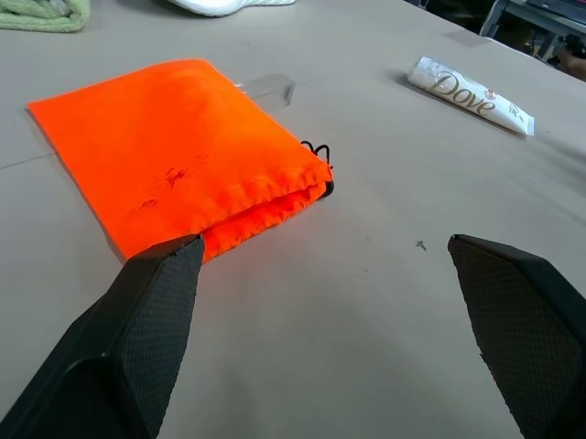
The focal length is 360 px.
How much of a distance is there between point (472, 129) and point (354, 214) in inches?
8.69

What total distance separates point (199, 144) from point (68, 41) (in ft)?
0.80

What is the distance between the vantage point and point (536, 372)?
67 millimetres

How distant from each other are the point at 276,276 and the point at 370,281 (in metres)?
0.06

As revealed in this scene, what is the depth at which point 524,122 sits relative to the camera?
0.40 meters

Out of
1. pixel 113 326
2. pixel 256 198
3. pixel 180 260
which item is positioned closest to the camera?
pixel 113 326

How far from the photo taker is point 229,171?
21.6 centimetres

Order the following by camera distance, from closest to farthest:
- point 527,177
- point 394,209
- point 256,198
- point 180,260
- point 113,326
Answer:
point 113,326 < point 180,260 < point 256,198 < point 394,209 < point 527,177

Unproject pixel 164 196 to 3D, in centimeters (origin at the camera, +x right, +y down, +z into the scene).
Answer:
(-7.2, -1.4, 20.2)

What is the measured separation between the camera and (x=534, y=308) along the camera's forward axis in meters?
0.07

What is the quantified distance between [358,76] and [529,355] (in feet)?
1.34

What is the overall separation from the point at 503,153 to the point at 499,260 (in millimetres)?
339

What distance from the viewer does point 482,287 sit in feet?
0.28

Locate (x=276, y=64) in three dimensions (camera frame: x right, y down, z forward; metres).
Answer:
(-0.019, -0.177, 0.406)

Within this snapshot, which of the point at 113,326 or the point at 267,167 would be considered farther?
the point at 267,167

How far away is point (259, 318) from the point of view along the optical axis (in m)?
0.18

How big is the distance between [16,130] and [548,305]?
313 mm

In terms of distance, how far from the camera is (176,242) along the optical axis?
0.09m

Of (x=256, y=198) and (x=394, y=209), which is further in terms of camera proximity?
(x=394, y=209)

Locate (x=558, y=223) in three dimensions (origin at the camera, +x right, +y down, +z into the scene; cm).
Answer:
(21.9, 0.2, 29.5)

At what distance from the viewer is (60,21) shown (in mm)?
357

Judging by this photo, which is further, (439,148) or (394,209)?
(439,148)

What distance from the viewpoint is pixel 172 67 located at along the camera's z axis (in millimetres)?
298
